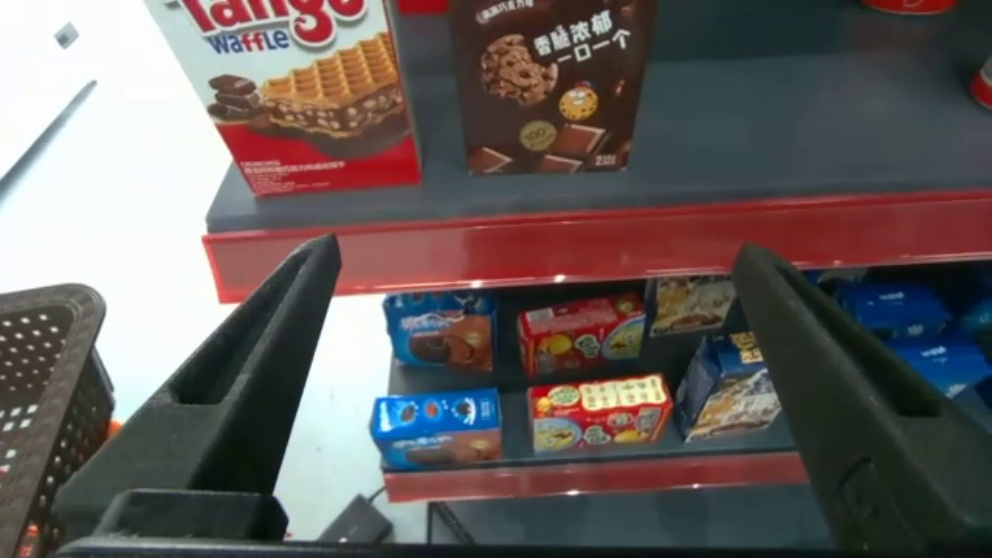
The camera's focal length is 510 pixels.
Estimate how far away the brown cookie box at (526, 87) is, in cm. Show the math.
Physical span: about 8.7 cm
Edge pixels: (459, 87), (640, 87)
Span in the image = 640 - 459 = 181 px
Distance from the camera = focal length * physical span / span in the image = 510 * 8.7 / 181 = 24.5 cm
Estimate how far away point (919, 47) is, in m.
0.363
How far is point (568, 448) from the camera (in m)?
0.600
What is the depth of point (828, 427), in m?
0.090
